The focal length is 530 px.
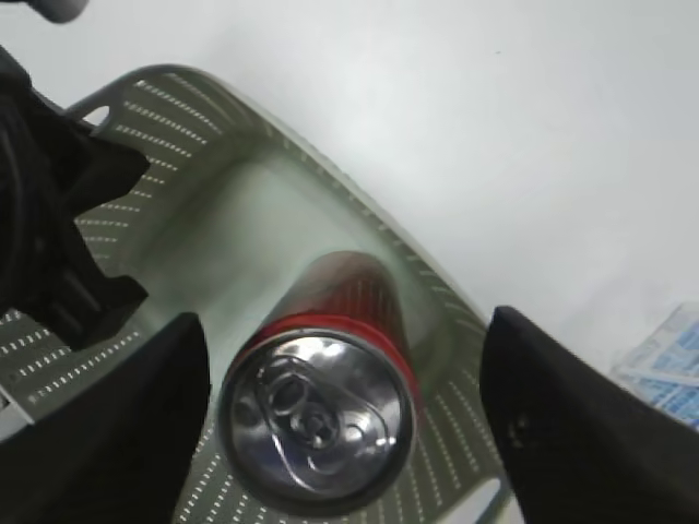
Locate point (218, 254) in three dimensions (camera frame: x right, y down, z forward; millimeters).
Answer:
(-76, 7, 305)

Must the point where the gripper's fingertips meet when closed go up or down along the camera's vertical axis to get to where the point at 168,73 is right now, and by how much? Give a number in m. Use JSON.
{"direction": "up", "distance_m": 0.085}

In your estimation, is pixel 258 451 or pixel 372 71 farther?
pixel 372 71

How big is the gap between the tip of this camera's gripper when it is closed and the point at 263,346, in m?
0.019

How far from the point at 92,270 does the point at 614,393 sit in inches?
5.46

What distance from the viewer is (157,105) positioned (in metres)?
0.208

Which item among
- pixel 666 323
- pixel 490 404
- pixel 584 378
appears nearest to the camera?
pixel 584 378

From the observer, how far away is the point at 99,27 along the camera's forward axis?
0.313 meters

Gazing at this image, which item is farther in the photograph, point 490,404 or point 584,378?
point 490,404

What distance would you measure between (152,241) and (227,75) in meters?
0.104

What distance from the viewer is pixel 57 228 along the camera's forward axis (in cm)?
15.2

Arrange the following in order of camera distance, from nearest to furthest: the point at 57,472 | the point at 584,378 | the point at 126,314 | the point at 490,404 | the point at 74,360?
the point at 57,472
the point at 584,378
the point at 490,404
the point at 126,314
the point at 74,360

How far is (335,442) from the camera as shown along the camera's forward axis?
118 millimetres

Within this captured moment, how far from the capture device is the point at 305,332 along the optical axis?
117mm

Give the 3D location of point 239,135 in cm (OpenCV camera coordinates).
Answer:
(-5.8, -5.5, 27.5)

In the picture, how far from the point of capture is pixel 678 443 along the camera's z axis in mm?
71

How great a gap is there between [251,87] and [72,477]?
0.274m

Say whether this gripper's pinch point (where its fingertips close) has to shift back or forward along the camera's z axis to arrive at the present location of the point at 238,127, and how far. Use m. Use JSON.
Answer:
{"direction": "forward", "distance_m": 0.144}

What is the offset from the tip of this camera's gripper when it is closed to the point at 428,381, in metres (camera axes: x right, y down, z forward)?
(0.044, 0.053, 0.181)

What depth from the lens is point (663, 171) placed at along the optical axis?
0.974 feet

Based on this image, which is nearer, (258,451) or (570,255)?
(258,451)

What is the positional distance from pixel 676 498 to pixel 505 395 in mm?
50

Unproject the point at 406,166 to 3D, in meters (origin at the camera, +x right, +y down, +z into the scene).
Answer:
(0.032, -0.044, 0.308)

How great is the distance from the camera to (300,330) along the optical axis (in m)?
0.117

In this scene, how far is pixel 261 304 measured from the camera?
307 millimetres

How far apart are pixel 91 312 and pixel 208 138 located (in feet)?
0.428

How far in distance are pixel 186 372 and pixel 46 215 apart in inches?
3.02
